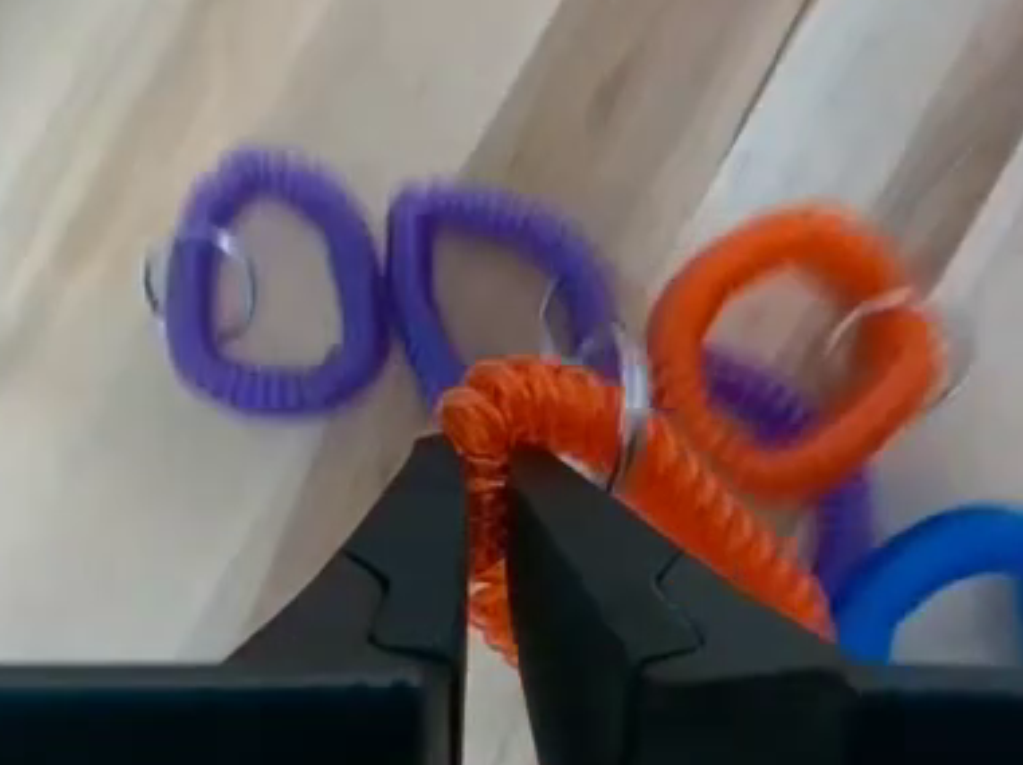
Suppose a camera move to centre the purple coil at (261, 175) is too large. Which side of centre will the purple coil at (261, 175) end up on, left or right? Answer: right
Told to pick the object farther right in the photo, which should the robot choose: the purple coil at (261, 175) or the orange coil at (530, 401)? Answer: the orange coil
